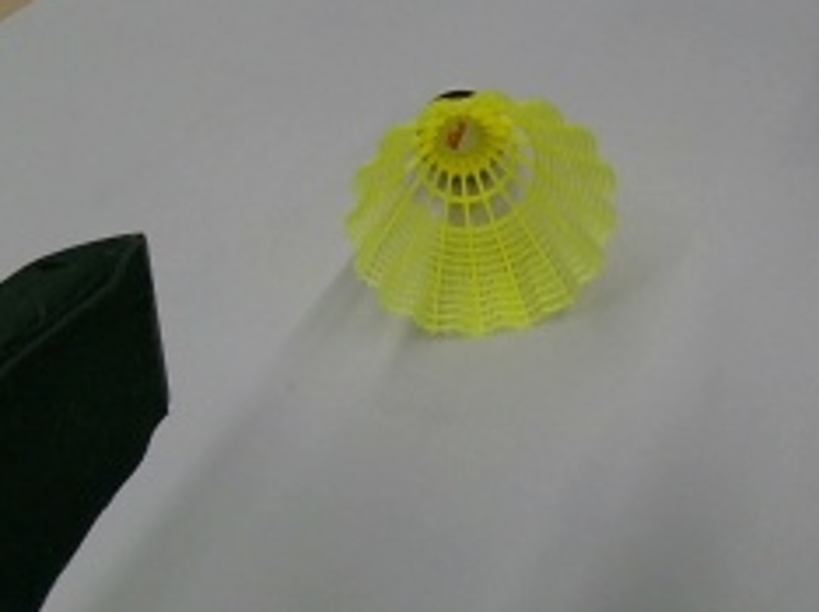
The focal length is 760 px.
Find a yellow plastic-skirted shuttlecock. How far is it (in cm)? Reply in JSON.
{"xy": [484, 215], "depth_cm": 22.2}
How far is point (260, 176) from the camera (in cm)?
24.6
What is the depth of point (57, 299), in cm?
7.6
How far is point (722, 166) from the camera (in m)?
0.236
